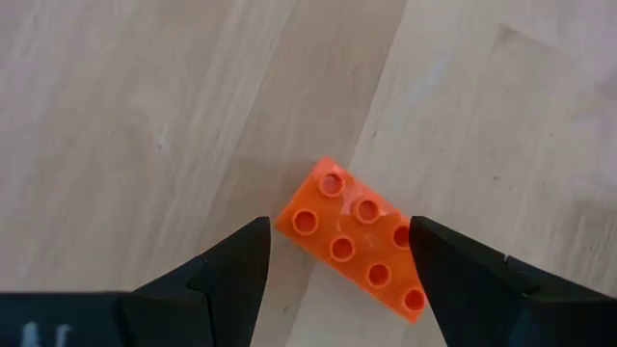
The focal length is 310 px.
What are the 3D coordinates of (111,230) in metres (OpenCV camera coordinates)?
(-0.075, 0.021, 0.117)

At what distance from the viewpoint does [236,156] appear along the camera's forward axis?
127mm

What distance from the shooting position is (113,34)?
12.4 cm

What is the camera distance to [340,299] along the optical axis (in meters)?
0.13

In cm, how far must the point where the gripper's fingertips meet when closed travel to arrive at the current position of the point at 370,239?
1.2

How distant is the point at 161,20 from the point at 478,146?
5.85 inches

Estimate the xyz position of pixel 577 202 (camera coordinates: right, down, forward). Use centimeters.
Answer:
(12.9, 1.4, 14.9)

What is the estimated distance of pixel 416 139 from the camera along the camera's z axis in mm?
139

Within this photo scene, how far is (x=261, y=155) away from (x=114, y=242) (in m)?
0.07

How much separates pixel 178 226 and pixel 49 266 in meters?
0.05

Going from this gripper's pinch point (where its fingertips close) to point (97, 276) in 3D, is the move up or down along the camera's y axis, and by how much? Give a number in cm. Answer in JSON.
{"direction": "down", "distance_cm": 1.9}

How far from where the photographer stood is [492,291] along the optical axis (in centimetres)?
6.4

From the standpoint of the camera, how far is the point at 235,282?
0.07m

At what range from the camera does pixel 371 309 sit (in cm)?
13.0

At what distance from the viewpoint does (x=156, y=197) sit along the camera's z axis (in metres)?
0.12

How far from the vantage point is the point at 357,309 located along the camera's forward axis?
0.422ft

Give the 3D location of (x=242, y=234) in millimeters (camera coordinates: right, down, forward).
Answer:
(-19, 17, 88)

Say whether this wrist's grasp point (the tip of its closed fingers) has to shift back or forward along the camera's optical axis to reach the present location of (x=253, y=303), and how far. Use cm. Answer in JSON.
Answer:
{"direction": "back", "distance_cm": 2.5}

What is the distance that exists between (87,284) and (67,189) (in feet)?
0.12

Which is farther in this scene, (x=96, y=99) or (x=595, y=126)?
(x=595, y=126)

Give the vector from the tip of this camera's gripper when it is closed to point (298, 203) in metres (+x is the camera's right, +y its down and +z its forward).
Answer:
(-0.015, -0.008, 0.000)

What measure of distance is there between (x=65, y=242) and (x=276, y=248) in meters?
0.08

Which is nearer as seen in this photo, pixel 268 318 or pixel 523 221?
pixel 268 318

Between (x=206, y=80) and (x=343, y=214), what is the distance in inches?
3.06
